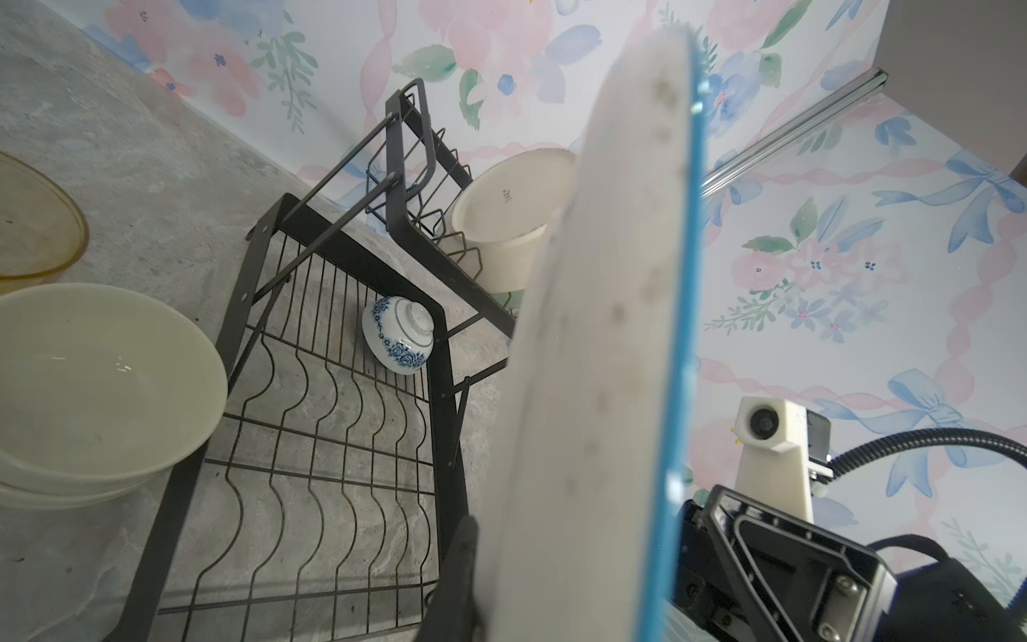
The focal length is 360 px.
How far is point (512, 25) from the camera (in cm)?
50.8
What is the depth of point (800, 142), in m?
0.781
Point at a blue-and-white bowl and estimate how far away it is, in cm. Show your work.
Pixel: (397, 333)
Edges: (363, 335), (433, 335)
Apparent span = 433 - 363 = 70 px
Actual span ≈ 9.3 cm
Depth = focal length · actual span / apparent span = 360 · 9.3 / 70 = 47.8 cm
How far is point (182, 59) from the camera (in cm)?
43.1
